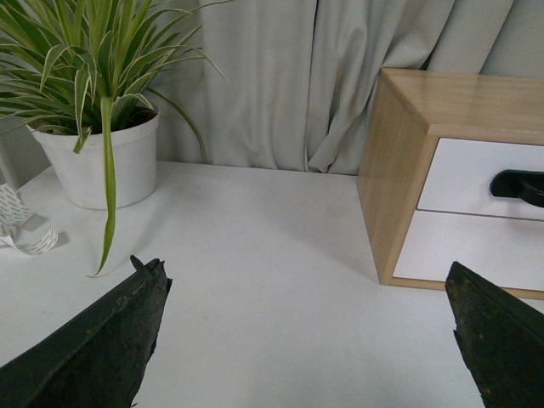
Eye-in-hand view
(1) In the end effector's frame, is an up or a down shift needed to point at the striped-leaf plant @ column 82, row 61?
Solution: You'd move up.
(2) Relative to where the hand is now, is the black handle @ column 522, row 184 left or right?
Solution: Right, I think.
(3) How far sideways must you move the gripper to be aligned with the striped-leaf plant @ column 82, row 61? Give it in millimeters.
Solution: Something like 201 mm left.
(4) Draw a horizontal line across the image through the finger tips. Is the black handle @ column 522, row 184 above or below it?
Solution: In the image, the black handle @ column 522, row 184 is above the finger tips.
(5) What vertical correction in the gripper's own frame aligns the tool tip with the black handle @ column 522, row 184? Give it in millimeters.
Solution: The gripper should go 66 mm down.
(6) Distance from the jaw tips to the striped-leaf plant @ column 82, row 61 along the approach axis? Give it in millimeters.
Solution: The striped-leaf plant @ column 82, row 61: 292 mm.
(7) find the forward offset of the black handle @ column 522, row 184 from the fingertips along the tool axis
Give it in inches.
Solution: Around 7.9 in forward.
